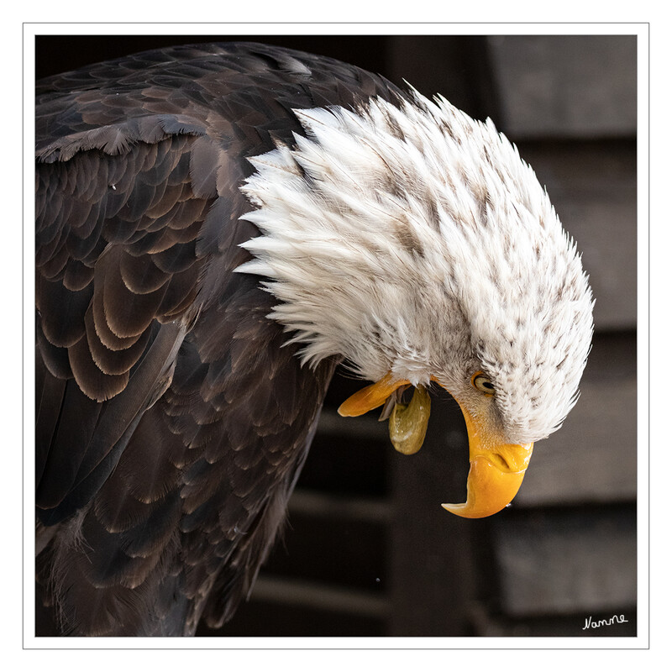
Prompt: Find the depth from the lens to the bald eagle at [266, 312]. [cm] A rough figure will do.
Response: approx. 65 centimetres

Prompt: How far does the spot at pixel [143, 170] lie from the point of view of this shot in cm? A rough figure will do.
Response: approx. 61 centimetres

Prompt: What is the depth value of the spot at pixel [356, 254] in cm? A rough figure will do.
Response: approx. 63 centimetres

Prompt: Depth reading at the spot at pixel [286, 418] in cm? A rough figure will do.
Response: approx. 69 centimetres

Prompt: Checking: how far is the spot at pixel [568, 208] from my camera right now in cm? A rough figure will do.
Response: approx. 69 centimetres

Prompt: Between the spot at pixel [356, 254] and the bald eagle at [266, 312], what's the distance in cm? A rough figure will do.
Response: approx. 7 centimetres

